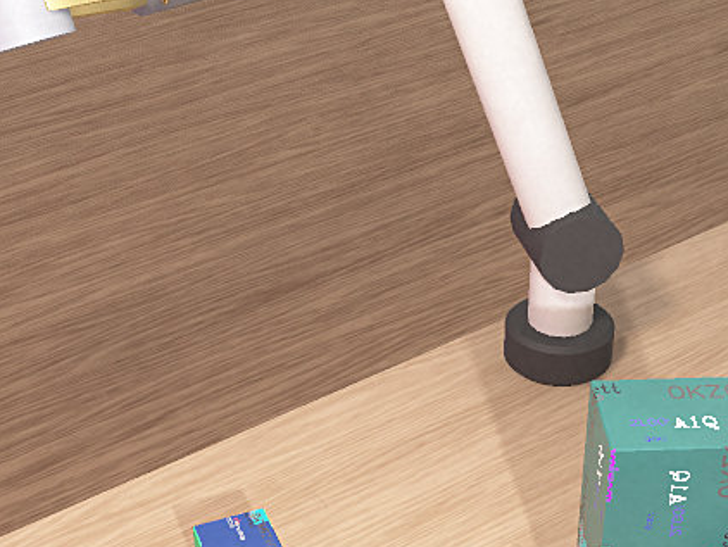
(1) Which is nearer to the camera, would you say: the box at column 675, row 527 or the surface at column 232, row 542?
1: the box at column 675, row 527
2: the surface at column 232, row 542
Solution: 1: the box at column 675, row 527
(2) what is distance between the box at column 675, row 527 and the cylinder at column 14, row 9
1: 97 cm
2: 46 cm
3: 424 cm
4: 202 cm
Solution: 2: 46 cm
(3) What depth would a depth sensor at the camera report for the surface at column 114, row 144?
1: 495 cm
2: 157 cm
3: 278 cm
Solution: 3: 278 cm
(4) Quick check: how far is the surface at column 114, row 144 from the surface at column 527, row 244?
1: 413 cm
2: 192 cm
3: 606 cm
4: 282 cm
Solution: 2: 192 cm
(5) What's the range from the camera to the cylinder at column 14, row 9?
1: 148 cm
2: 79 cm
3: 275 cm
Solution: 2: 79 cm
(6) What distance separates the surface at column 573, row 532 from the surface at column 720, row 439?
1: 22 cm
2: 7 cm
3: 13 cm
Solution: 1: 22 cm
